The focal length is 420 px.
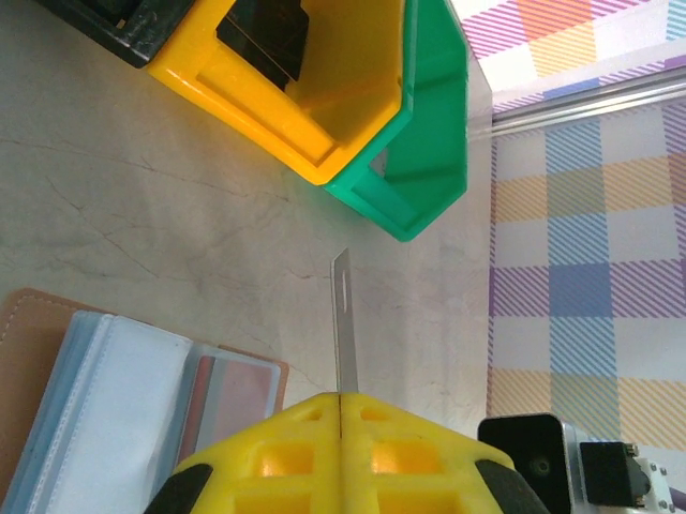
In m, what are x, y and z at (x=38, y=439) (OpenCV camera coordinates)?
(-0.091, 0.055, 0.127)

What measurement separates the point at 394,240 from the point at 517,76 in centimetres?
51.5

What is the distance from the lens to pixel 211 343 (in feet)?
0.721

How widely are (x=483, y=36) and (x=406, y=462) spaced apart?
28.87 inches

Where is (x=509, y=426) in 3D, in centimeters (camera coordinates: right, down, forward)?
(7.9, 7.7, 19.1)

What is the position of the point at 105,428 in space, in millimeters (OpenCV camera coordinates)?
(-87, 64, 157)

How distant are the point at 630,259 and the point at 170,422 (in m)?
0.708

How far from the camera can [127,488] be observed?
16.3cm

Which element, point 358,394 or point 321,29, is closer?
point 358,394

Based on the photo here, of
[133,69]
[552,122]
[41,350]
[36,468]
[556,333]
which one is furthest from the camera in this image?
[552,122]

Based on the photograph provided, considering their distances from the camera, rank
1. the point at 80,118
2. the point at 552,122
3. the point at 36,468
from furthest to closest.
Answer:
1. the point at 552,122
2. the point at 80,118
3. the point at 36,468

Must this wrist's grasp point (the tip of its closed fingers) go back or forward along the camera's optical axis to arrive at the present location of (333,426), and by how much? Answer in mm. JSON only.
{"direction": "back", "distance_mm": 19}

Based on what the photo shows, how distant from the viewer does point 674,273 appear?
24.09 inches

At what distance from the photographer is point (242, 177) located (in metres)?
0.246

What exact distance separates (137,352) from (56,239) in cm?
5.4

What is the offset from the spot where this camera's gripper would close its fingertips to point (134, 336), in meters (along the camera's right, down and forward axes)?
(-0.076, -0.006, 0.063)

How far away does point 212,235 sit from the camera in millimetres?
225

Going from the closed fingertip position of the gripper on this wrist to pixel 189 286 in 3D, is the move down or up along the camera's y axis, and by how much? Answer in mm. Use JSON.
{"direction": "up", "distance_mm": 21}

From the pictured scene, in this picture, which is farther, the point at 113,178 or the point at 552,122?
the point at 552,122

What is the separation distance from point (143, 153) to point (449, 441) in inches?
7.25

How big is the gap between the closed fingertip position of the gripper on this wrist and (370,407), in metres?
0.013

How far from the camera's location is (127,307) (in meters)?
0.184

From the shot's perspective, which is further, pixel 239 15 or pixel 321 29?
pixel 321 29

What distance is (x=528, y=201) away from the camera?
2.515 ft

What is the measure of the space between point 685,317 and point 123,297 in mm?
716

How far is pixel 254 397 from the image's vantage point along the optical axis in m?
0.228

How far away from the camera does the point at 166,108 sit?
20.6cm
